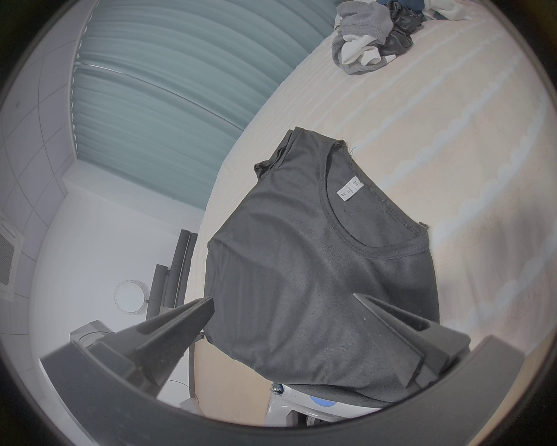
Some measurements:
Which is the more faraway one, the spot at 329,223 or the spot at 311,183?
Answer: spot at 311,183
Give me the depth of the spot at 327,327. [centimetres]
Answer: 13.0
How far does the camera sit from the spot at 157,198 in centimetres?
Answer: 201.7
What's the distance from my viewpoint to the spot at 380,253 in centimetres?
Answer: 11.9
